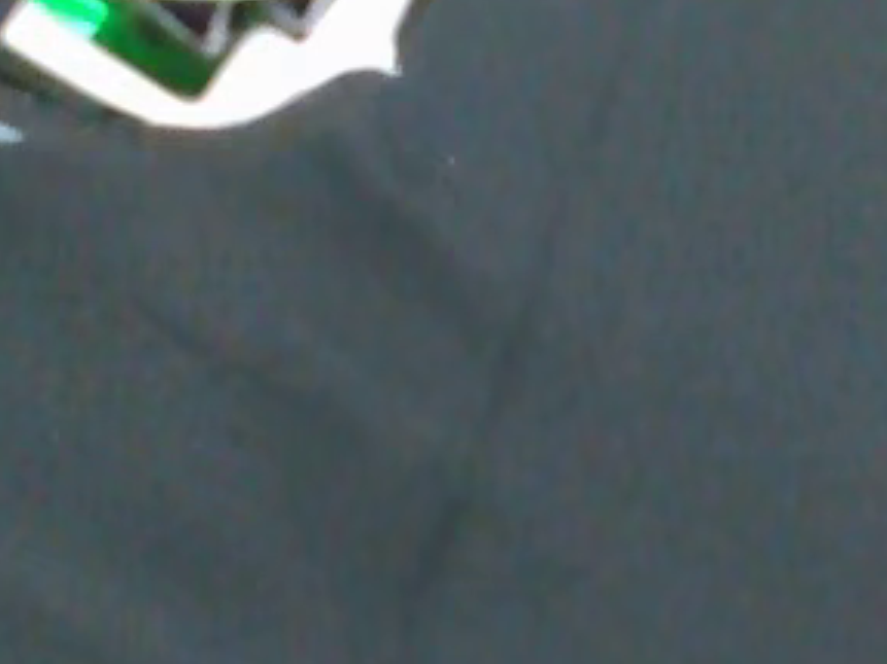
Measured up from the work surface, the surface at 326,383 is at 0.0 cm.
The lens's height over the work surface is 29.4 cm.
